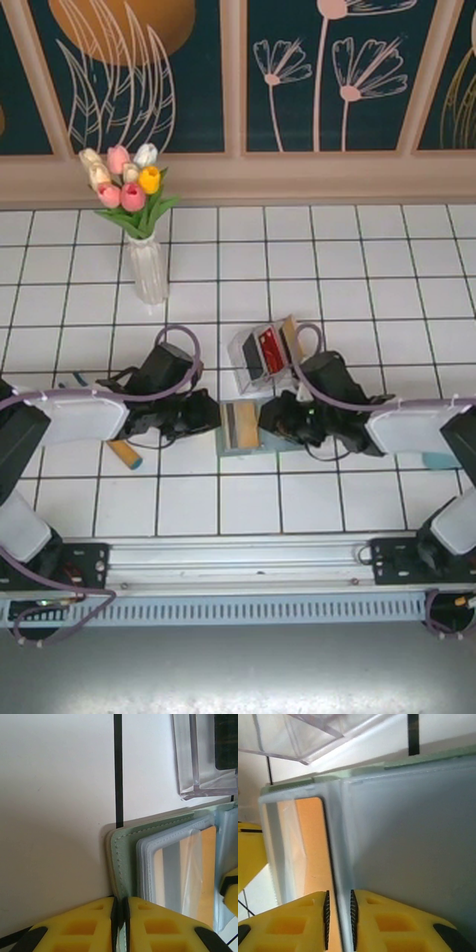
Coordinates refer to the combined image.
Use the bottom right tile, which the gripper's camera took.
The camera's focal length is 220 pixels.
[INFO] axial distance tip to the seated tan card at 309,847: 1 inch
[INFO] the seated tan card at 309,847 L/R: Left
